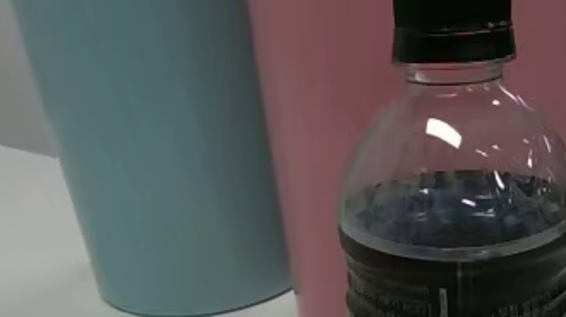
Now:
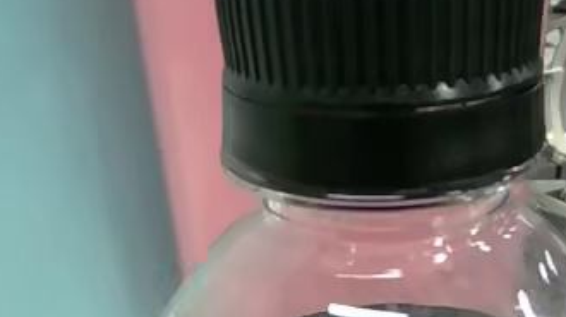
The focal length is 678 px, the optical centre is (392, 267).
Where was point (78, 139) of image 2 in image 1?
[200, 112]
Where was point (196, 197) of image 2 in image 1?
[294, 150]
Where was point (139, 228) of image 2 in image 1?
[248, 190]
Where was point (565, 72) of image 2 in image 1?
out of view
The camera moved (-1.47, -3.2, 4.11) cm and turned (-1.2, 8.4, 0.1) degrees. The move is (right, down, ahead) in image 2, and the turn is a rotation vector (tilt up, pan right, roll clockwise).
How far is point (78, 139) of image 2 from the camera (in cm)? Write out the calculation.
In image 1: (200, 112)
Lens distortion: small
With the camera's turn undone = (200, 112) rotated by (1.2, -8.4, -0.1) degrees = (85, 88)
Disparity in y = 88 - 139 = -51 px
Pixels from centre = 88 - 267 = -179 px
Depth = (focal length * move down - pixels from centre * move ahead) / disparity = (678 * (-3.2) - (-179) * 4.11) / (-51) = (-2169.6 - (-735.69)) / (-51) = -1433.91 / (-51) = 28.1 cm
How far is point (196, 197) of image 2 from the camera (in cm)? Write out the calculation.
In image 1: (294, 150)
Lens distortion: small
With the camera's turn undone = (294, 150) rotated by (1.2, -8.4, -0.1) degrees = (189, 131)
Disparity in y = 131 - 197 = -66 px
Pixels from centre = 131 - 267 = -136 px
Depth = (focal length * move down - pixels from centre * move ahead) / disparity = (678 * (-3.2) - (-136) * 4.11) / (-66) = (-2169.6 - (-558.96)) / (-66) = -1610.64 / (-66) = 24.4 cm
